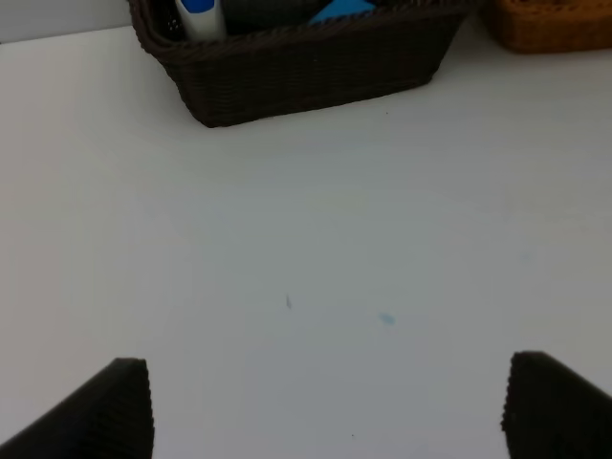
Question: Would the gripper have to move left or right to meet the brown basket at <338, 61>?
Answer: right

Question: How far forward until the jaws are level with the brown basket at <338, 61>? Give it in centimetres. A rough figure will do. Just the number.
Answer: 40

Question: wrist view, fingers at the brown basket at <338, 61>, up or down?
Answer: up

